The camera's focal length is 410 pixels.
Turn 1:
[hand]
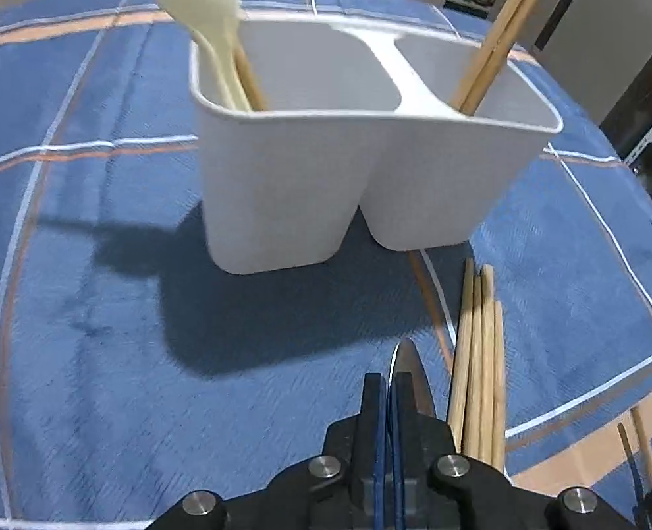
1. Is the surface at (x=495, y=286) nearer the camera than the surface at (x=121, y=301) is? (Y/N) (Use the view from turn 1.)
N
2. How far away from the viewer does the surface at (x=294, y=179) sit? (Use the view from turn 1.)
13.5 cm
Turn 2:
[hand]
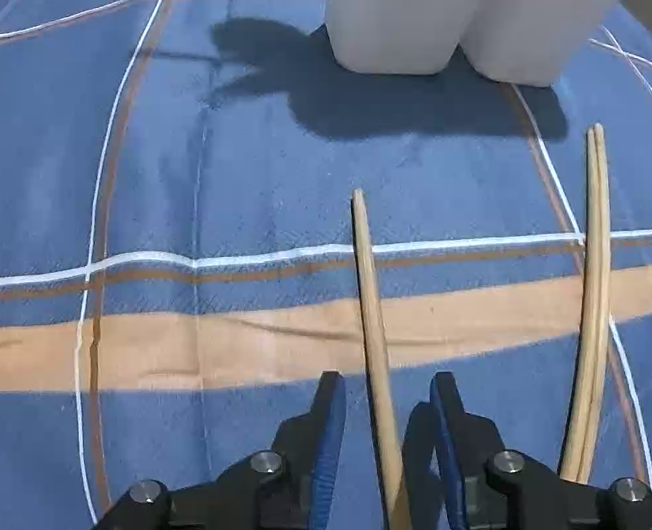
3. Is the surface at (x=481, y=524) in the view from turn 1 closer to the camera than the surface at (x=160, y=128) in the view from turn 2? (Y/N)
Y
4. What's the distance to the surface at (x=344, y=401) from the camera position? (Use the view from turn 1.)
16.0 cm
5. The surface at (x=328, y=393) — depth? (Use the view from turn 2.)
11.0 cm
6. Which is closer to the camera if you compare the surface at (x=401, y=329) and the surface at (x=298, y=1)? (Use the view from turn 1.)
the surface at (x=401, y=329)
